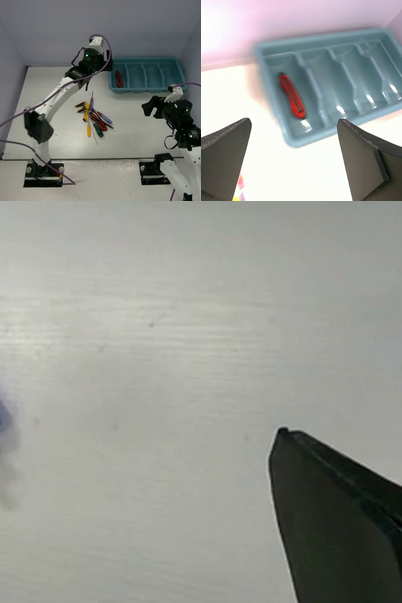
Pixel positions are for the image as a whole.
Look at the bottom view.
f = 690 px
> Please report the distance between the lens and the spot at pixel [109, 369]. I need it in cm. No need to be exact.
Close to 43cm.
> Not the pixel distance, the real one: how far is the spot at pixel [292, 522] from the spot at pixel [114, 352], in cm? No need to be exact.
Roughly 31cm in a straight line.
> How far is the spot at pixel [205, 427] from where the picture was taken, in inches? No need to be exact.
The camera is 16in from the spot at pixel [205, 427].
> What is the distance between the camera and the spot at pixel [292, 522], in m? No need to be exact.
The spot at pixel [292, 522] sits about 0.14m away.
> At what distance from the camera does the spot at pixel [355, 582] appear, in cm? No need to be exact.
Maybe 10cm.
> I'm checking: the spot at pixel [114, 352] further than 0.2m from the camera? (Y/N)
Y
